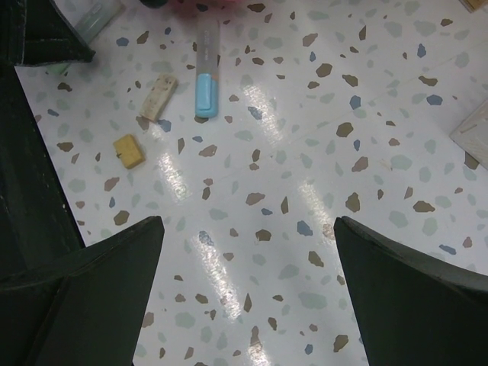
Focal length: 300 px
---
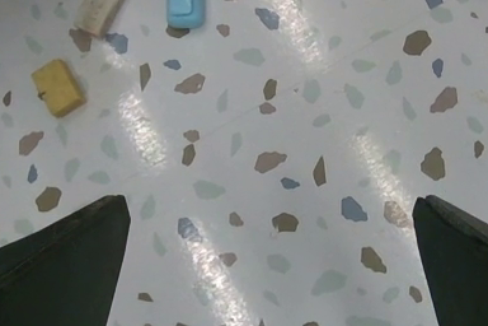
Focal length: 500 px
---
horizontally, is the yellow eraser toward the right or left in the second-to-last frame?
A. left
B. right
A

